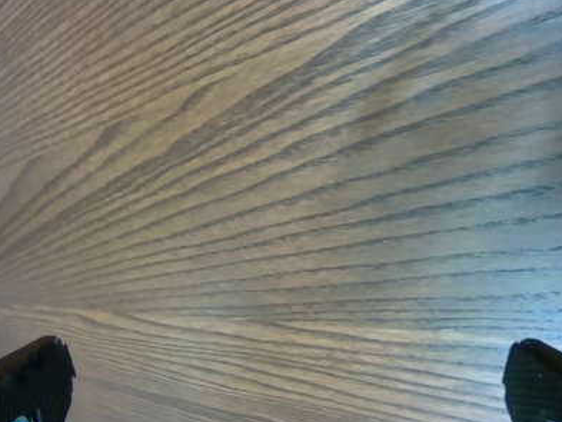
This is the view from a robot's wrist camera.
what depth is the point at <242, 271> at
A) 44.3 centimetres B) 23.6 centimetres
B
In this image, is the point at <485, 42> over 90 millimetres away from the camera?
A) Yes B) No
A
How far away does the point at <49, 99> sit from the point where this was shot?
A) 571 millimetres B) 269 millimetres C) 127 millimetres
B
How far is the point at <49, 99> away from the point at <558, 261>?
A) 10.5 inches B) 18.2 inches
A
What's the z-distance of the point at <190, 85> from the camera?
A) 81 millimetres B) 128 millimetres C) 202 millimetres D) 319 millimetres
C
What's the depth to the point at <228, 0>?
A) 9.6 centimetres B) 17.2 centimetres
B
